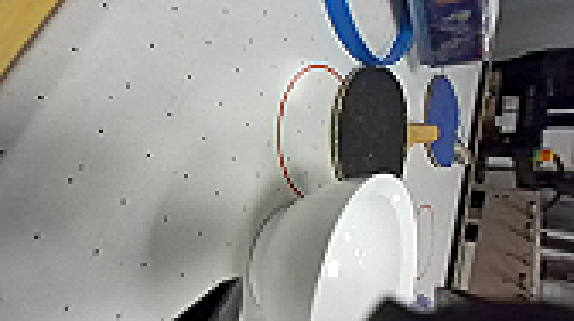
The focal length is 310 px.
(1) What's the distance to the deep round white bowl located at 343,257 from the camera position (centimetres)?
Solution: 25.9 cm
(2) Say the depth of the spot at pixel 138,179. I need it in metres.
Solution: 0.161 m
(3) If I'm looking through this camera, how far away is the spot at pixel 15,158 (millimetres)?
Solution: 123 mm
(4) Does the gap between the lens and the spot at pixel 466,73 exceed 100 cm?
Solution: No
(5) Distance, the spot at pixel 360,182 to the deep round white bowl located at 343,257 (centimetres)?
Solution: 10.0 cm
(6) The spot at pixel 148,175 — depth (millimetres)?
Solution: 164 mm
